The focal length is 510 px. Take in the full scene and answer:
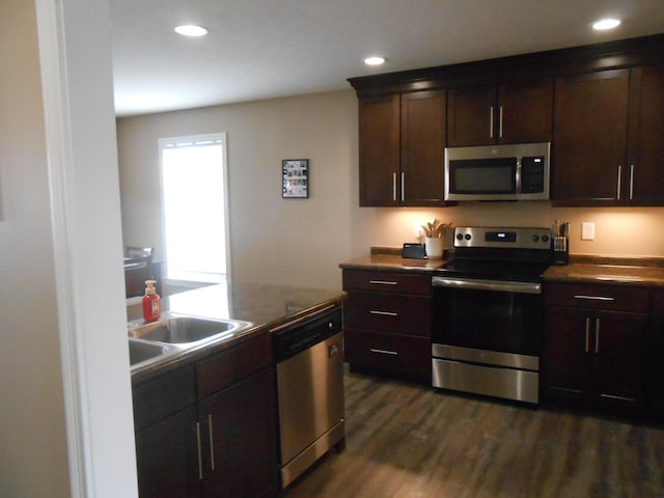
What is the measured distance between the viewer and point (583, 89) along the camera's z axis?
3.29 metres

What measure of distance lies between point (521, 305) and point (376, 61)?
191 cm

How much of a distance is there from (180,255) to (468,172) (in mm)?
3329

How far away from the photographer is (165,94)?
14.8ft

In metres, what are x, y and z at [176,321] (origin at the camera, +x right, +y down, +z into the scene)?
(-0.70, 0.33, 2.30)

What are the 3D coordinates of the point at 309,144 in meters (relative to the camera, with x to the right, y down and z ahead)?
(-0.20, -0.95, 4.61)

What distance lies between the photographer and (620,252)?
3.52 meters

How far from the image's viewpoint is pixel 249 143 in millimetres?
4910

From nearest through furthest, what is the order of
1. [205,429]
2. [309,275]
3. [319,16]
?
1. [205,429]
2. [319,16]
3. [309,275]

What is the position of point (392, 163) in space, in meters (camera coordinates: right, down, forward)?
(0.47, -0.67, 3.95)

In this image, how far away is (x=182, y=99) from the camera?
471 centimetres

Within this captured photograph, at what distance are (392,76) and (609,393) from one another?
263 cm

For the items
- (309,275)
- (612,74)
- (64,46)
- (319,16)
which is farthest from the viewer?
(309,275)

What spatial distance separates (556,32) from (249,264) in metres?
3.34

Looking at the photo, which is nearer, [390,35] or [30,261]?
[30,261]

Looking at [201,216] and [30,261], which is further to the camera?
[201,216]

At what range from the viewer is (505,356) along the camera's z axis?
3.37m

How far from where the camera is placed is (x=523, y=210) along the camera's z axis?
3.80 metres

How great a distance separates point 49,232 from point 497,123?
3.10 metres

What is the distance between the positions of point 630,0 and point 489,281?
1730 mm

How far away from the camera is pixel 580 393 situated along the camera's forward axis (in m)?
3.21

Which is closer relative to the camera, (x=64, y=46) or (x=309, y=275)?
(x=64, y=46)

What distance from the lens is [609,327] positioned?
10.1 feet
